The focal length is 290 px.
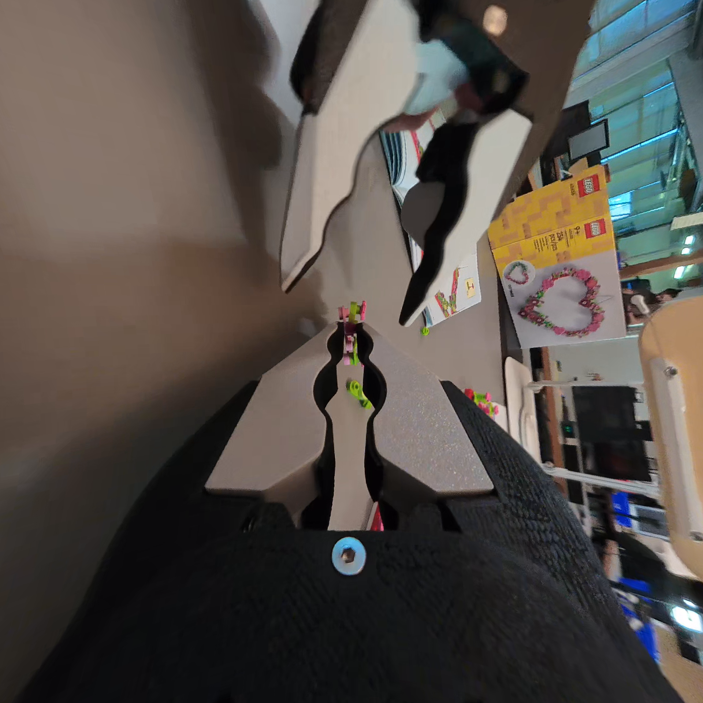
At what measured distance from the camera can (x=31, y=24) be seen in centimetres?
9.2

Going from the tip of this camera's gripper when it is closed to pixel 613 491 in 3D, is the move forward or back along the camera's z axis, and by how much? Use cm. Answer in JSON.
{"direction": "forward", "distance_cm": 288.3}

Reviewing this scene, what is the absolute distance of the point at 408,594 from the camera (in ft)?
0.15

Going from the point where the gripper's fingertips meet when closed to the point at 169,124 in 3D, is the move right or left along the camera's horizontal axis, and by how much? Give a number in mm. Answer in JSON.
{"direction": "left", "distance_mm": 74}

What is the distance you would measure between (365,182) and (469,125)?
0.11 metres

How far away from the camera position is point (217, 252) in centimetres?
12.9

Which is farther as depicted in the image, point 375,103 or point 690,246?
point 690,246

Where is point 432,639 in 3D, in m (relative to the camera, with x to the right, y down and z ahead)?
(0.011, 0.040, 0.041)

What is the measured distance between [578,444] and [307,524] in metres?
1.78

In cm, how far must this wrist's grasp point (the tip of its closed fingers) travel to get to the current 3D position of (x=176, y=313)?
7.8

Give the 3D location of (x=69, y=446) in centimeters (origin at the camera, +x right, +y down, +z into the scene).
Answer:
(-8.4, 2.8, 8.7)

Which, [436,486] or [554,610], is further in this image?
[436,486]

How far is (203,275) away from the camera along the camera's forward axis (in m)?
0.12

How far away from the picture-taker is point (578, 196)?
1.238 ft

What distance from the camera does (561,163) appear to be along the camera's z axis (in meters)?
3.38

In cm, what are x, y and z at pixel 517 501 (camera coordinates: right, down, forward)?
(3.5, 3.1, 6.2)

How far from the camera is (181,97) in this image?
0.409 feet

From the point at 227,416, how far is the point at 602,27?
8207mm

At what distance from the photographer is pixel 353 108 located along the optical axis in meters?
0.10

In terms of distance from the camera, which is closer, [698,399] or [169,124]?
[169,124]

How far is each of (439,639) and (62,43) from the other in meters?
0.19

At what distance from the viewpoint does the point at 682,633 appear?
8.257 ft

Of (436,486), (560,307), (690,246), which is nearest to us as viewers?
(436,486)

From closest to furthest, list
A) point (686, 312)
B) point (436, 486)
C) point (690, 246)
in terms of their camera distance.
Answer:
point (436, 486) → point (686, 312) → point (690, 246)

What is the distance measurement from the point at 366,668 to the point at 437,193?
0.17 metres

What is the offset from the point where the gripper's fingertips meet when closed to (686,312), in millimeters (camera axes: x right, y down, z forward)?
(379, -31, 180)
